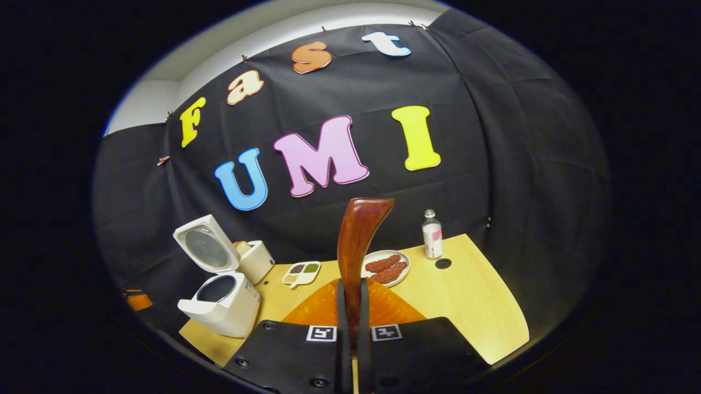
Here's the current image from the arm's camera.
Q: Camera distance of the point at (291, 122), in mm? A rough figure will do.
A: ~667 millimetres
Q: Compute the norm of the vector from the point at (316, 178) to the point at (351, 81). In mm, please. A rough figure will do.
A: ~523 millimetres
Q: Report the point-to-point distance between the point at (238, 209) and the point at (291, 122). In mm, please. A rough figure will do.
A: ~581 millimetres
Q: The point at (238, 209) or the point at (351, 81): which one is farther away from the camera?
A: The point at (238, 209)
Q: How far away does the point at (337, 205) sit from the point where this was shot, in mm? A rough figure will do.
A: ~756 millimetres
Q: What's the camera depth reading for the point at (285, 199), in mm? A rough figure will do.
A: ~767 millimetres
Q: Depth of the point at (392, 230) from the viewer, in mm? A rough figure will do.
A: ~761 millimetres
Q: Say the depth of the point at (316, 178). In mm, please. A rough figure will do.
A: ~729 millimetres
